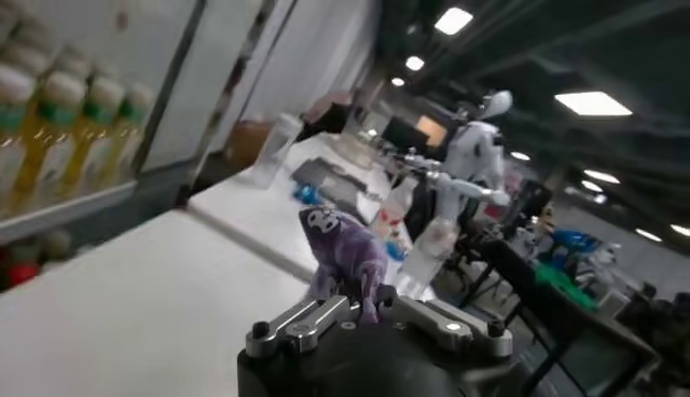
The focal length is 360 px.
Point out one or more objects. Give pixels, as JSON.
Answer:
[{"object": "cloth", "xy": [345, 259]}]

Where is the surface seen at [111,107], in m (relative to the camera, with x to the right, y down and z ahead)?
(-0.375, -0.155, 0.565)

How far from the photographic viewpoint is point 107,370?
11.99 inches

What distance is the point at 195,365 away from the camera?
0.357 meters

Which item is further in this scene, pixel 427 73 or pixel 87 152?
pixel 427 73

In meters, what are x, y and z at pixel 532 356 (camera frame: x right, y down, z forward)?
(1.681, 1.369, 3.174)

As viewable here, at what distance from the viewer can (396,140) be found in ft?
15.391

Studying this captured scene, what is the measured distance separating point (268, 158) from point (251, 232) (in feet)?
0.902

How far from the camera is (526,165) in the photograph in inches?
268.25

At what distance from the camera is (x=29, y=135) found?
17.44 inches

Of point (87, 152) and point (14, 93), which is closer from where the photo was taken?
point (14, 93)

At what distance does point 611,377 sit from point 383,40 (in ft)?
19.507

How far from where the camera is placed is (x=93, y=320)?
0.339m

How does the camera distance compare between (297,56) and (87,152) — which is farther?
(297,56)

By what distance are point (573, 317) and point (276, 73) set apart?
116.54 inches

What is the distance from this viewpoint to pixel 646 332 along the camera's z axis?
4088 mm

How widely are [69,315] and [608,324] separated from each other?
106.05 inches

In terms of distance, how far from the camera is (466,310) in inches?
131.93
